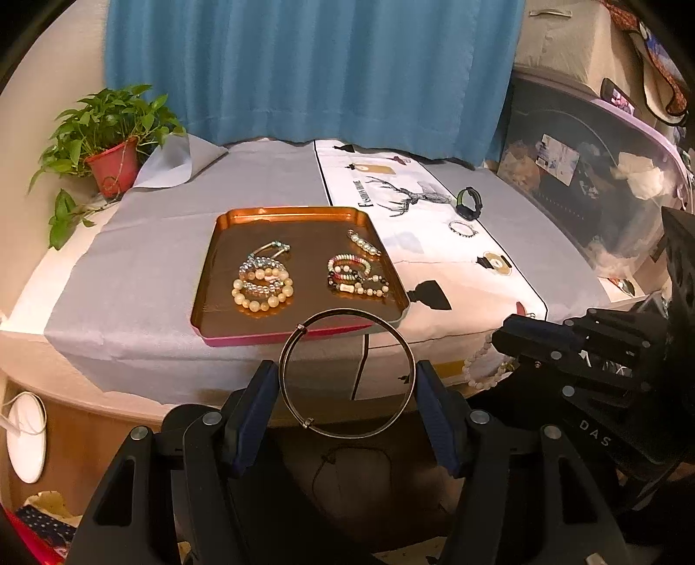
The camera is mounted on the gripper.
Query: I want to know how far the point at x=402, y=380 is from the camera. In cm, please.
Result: Estimated at 39.2 centimeters.
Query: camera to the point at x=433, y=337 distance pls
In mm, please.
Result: The point at x=433, y=337 sits about 320 millimeters away.
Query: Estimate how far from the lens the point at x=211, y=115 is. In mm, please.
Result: 577 millimeters.
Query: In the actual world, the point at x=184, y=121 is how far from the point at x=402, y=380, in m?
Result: Approximately 0.846 meters.
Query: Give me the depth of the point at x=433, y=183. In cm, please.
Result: Maybe 63.8 centimeters.
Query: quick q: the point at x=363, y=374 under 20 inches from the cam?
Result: Yes.
